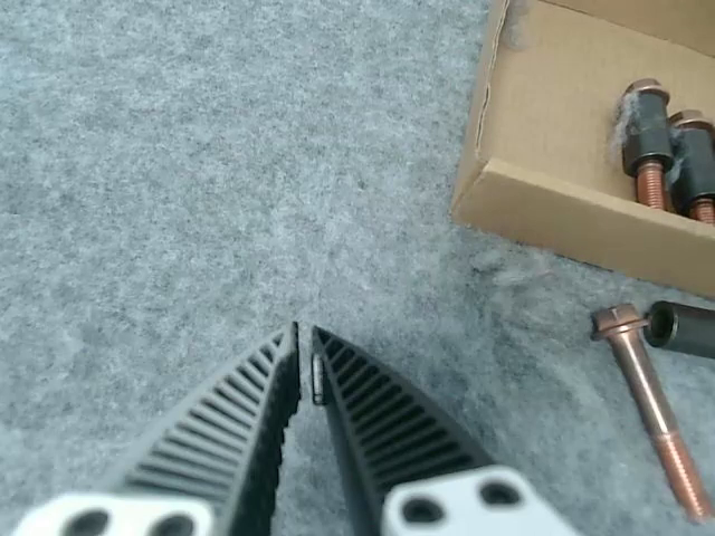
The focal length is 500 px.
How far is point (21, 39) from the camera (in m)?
0.22
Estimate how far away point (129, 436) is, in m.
0.16
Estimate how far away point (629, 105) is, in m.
0.23
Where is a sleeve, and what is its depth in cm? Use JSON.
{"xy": [684, 328], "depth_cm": 18.1}
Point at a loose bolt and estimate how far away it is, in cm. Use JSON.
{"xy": [654, 414], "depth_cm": 17.4}
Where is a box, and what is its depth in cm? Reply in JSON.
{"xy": [581, 223], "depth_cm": 17.9}
